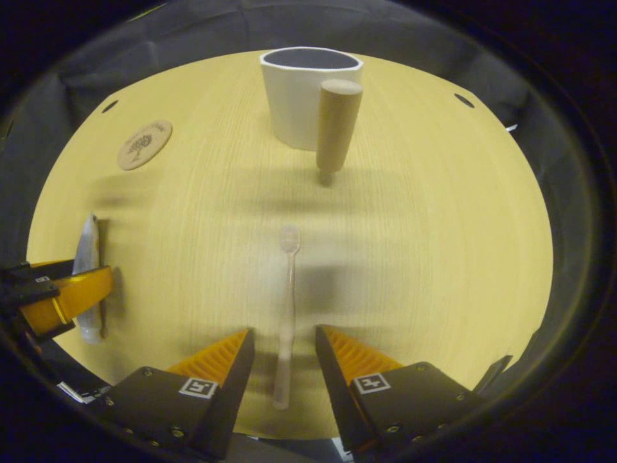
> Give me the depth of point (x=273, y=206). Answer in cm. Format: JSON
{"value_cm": 17}
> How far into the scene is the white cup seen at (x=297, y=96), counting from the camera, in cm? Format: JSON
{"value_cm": 12}
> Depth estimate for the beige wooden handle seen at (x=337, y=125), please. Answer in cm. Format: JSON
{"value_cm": 11}
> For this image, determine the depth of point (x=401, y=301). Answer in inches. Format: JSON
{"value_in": 6}
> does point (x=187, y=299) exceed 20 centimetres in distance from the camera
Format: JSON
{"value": false}
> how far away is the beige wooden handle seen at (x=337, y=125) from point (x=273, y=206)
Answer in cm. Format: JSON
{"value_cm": 9}
